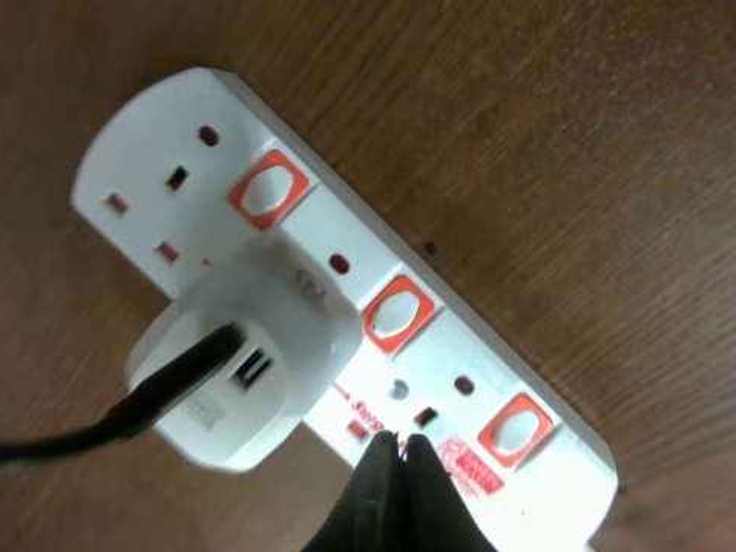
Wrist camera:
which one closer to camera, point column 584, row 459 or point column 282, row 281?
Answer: Going with point column 282, row 281.
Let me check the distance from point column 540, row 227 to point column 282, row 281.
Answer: Looks like 8.7cm.
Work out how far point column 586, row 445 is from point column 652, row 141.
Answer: ~10.0cm
